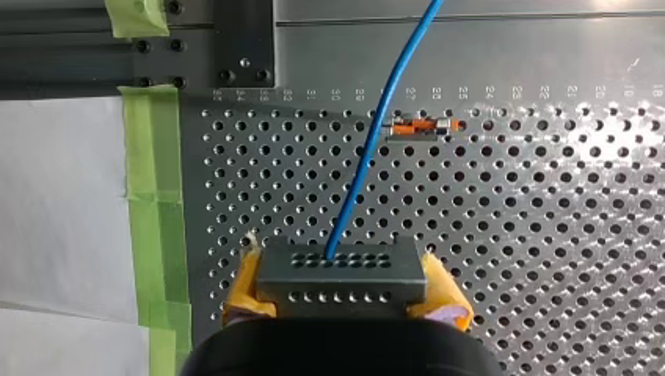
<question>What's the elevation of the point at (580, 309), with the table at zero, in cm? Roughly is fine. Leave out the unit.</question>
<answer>0</answer>
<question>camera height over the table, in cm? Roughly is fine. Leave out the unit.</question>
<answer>39</answer>
